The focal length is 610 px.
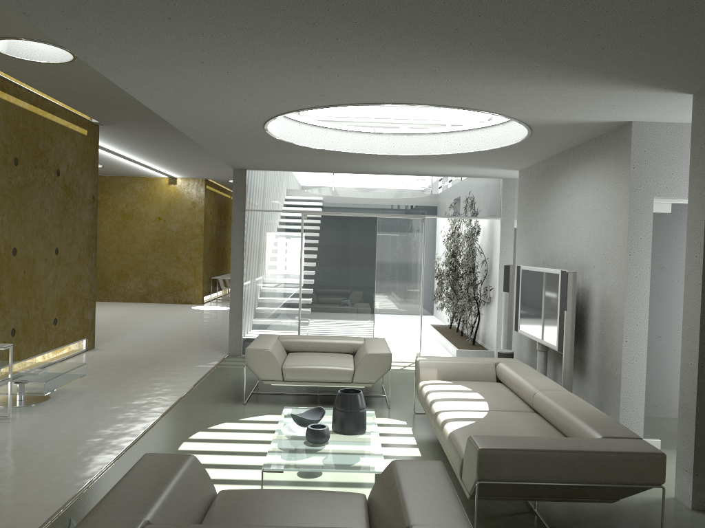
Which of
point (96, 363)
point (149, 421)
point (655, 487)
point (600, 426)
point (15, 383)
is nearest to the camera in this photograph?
point (655, 487)

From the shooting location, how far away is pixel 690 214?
4.02 m

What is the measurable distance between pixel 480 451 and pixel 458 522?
94 cm

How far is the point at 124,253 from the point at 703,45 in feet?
49.1

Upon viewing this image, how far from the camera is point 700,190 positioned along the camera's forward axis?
3922mm

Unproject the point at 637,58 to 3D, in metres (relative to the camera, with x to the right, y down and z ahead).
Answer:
(1.56, -1.13, 3.35)

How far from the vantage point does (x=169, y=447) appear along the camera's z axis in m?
4.78

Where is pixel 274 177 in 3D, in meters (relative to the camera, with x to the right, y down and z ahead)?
(-1.13, -1.26, 8.82)

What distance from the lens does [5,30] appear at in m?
4.99

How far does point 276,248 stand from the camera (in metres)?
8.84

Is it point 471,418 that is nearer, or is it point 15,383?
point 471,418

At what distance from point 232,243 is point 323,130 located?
2802 millimetres

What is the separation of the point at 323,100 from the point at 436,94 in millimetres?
846

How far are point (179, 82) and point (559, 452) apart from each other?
331cm

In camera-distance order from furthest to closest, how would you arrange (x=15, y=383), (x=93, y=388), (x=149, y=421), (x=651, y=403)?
(x=93, y=388), (x=15, y=383), (x=149, y=421), (x=651, y=403)

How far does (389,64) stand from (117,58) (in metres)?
1.62

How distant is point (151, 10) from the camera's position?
9.42ft

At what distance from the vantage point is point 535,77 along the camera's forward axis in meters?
3.76

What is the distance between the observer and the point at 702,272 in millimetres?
3873

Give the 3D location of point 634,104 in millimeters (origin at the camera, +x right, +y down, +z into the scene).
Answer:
(2016, -1139, 4365)

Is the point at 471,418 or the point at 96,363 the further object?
the point at 96,363

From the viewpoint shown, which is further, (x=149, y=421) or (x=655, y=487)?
(x=149, y=421)

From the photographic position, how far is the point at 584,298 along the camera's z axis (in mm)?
5748
